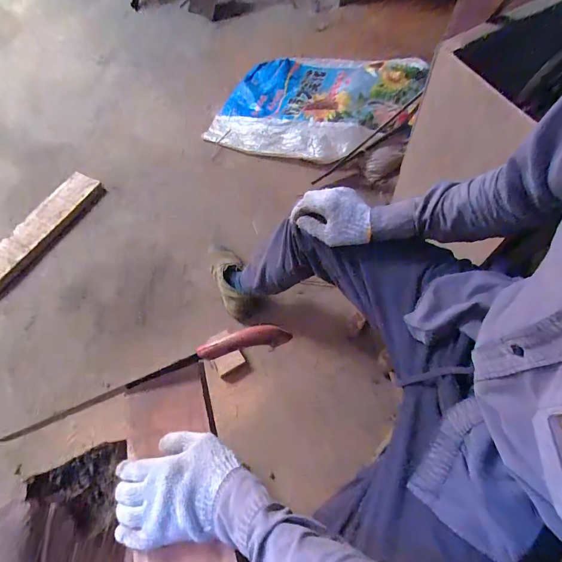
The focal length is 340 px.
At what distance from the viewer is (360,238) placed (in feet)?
1.83

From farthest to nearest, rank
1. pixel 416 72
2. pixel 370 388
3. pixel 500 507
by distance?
pixel 416 72 > pixel 370 388 > pixel 500 507

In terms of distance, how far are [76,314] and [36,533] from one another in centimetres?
99.9

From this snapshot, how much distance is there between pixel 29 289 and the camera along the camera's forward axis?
1.20m

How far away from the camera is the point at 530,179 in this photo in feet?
1.33

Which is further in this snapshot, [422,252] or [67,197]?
[67,197]

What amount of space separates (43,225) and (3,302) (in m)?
0.29

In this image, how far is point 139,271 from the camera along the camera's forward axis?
1456 millimetres

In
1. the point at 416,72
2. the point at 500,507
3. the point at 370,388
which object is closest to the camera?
the point at 500,507

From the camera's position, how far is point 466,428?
1.310 ft

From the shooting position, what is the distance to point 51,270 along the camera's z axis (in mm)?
1235

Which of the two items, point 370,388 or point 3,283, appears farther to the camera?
point 3,283

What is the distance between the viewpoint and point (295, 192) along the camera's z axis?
139.0cm

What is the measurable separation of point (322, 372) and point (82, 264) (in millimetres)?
1011

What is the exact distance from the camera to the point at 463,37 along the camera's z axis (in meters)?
0.68

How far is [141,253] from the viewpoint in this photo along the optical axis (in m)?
1.48

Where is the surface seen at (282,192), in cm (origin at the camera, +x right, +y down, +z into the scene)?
(0.6, -36.1, 138.7)

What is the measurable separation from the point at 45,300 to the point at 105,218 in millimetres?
378

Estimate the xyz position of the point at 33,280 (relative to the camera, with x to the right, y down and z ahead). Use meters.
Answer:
(-0.871, -0.001, 1.192)

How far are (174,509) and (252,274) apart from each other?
59.2 centimetres

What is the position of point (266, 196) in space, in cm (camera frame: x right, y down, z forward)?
(-6.1, -34.9, 140.5)

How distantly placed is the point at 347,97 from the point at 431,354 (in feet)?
3.70

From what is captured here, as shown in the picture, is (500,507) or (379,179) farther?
(379,179)
